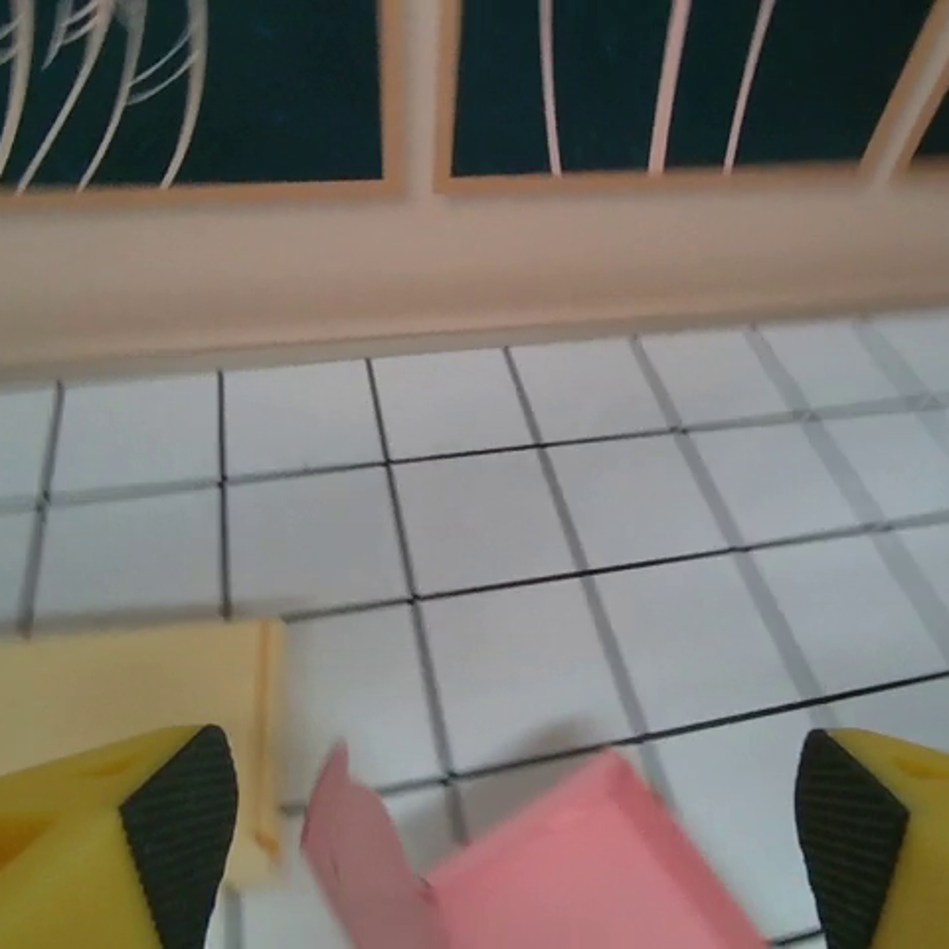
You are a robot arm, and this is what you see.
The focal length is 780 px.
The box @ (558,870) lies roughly 29.3 cm from the fingertips.
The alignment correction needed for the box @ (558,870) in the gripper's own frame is 2.2 cm to the right and 24.0 cm down.
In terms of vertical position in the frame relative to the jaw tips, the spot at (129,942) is further down.
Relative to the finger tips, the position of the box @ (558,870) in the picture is lower.
